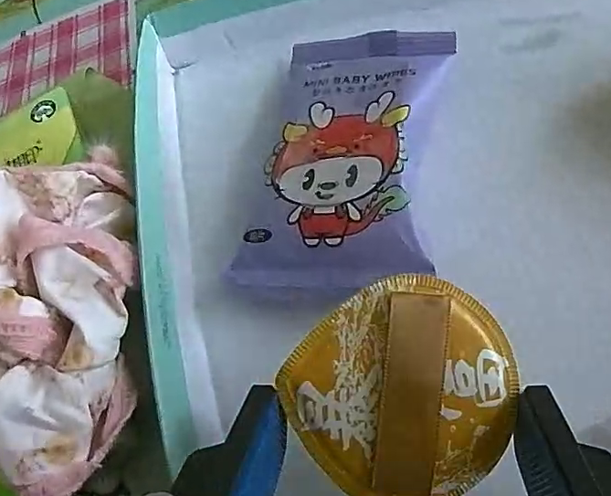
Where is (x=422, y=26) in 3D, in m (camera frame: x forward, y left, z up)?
(0.210, -0.045, 0.089)

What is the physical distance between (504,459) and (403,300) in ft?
0.196

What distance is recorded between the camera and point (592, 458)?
0.271 ft

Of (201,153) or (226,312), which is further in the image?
(201,153)

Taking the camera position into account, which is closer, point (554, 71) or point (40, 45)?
point (554, 71)

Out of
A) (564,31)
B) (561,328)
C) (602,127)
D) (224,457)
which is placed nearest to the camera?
(224,457)

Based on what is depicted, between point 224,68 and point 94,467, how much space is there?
0.510 ft

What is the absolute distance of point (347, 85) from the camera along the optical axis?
0.183 meters

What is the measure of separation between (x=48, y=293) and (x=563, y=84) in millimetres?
184

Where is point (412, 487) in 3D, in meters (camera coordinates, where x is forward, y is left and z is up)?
(0.107, -0.021, -0.049)

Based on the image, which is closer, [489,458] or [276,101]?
[489,458]

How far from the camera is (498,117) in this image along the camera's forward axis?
0.606 ft

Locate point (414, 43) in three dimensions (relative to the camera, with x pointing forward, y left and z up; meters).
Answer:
(0.184, -0.036, 0.072)

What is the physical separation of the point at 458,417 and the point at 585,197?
0.319ft

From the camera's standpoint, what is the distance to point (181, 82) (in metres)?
0.215

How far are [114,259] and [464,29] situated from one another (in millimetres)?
158

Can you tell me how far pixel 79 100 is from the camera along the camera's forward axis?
220 mm

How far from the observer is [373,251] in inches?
5.91

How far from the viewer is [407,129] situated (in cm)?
16.2

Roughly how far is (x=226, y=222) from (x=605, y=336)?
0.123 metres

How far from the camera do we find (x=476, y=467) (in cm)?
10.7

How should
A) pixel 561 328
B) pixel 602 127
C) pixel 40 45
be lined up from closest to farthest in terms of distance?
pixel 561 328, pixel 602 127, pixel 40 45

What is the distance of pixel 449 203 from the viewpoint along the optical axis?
0.564 feet
